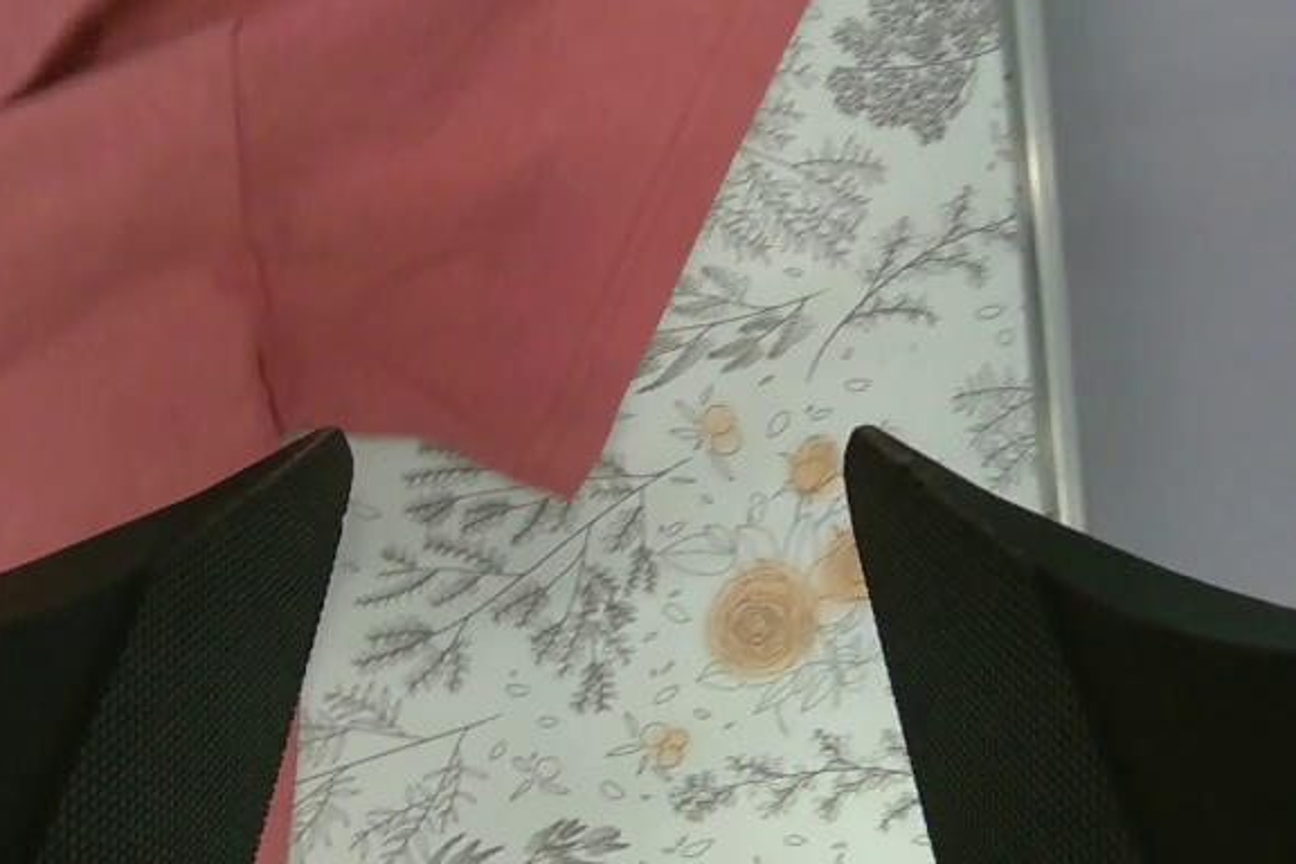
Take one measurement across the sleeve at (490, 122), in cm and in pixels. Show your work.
Actual span ≈ 14.3 cm
Opposite edges: (261, 15), (704, 222)
Apparent span = √((704 - 261)² + (222 - 15)²) = 489 px
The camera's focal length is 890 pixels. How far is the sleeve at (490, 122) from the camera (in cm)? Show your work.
Depth = focal length · actual span / apparent span = 890 · 14.3 / 489 = 26.0 cm
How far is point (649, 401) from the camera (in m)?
0.282
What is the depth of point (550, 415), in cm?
27.5
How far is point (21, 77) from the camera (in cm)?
23.5
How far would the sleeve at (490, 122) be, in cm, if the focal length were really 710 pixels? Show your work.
Depth = focal length · actual span / apparent span = 710 · 14.3 / 489 = 20.8 cm
